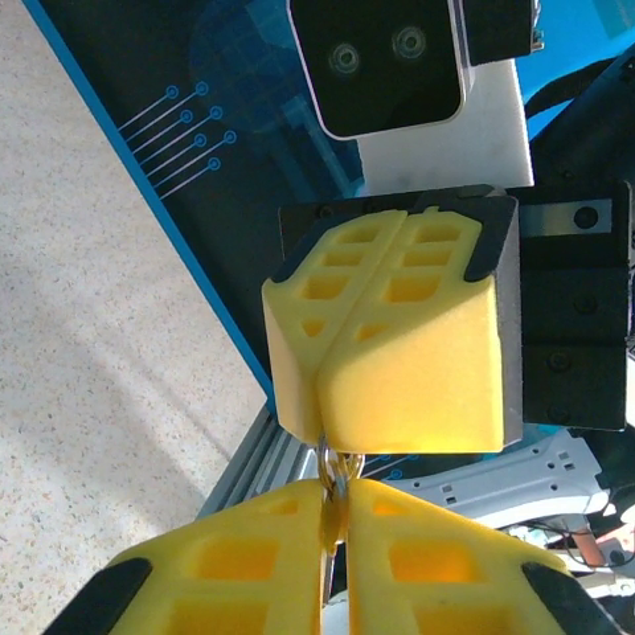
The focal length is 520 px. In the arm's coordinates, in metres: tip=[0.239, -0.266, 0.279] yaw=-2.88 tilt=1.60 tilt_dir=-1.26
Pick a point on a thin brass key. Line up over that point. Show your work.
Thin brass key: at (334, 519)
Spot straight below the gripper: (335, 506)
Offset right in the picture ≈ -0.003 m
Offset up in the picture ≈ -0.007 m
Picture right, in the arm's axes = (cos(yaw), sin(yaw)) = (cos(-2.88), sin(-2.88)) = (-0.966, -0.259)
Picture up, in the arm's axes = (-sin(yaw), cos(yaw)) = (0.259, -0.966)
Move = offset right * picture right + offset up * picture up = -0.003 * (-0.966, -0.259) + (-0.007) * (0.259, -0.966) = (0.001, 0.008) m
Target = tip + move = (0.239, -0.266) + (0.001, 0.008) = (0.240, -0.258) m
Length of the move = sqrt(0.001^2 + 0.008^2) = 0.008 m
Lined up before the move (within 0.02 m)? 0.008 < 0.02, so yes
